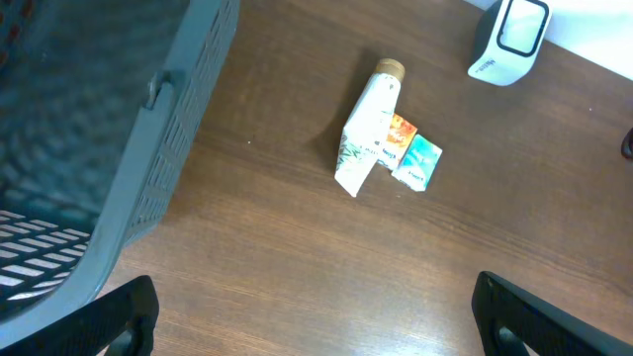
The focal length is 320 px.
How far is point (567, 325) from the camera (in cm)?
6.4
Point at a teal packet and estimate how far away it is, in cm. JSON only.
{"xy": [413, 171], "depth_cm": 48.8}
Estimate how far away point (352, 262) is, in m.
0.48
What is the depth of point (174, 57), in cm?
22.3
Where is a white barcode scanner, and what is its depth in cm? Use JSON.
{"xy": [515, 20], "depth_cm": 50.9}
